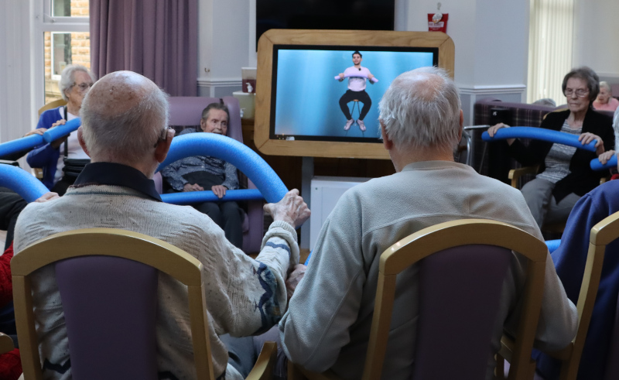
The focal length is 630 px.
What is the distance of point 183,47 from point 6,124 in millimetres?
1759

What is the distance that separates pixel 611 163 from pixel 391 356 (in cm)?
232

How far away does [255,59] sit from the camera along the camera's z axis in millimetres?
5043

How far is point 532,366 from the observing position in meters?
1.32

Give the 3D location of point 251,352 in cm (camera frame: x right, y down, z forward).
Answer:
(-14, 41, 157)

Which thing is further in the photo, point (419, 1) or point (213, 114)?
point (419, 1)

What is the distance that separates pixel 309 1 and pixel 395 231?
3997 millimetres

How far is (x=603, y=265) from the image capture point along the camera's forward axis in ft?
4.77

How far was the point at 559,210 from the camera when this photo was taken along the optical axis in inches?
130

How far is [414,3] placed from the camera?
15.9 ft

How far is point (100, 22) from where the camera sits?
184 inches

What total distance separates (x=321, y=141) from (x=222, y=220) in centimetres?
74

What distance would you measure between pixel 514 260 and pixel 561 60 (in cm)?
720

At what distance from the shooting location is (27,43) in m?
5.24

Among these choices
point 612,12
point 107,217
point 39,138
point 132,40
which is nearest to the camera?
point 107,217

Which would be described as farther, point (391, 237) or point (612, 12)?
point (612, 12)

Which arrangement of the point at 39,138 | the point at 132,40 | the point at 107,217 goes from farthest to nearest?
the point at 132,40 → the point at 39,138 → the point at 107,217

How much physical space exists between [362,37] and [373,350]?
2.72 metres

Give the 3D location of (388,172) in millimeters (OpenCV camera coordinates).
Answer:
(533, -114, 4207)

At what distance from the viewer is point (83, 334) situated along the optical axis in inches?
43.8

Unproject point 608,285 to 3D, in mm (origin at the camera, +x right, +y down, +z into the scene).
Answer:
(681, 217, 1427)

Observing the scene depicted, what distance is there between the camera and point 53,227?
1195 mm

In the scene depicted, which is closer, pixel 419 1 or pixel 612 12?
pixel 419 1
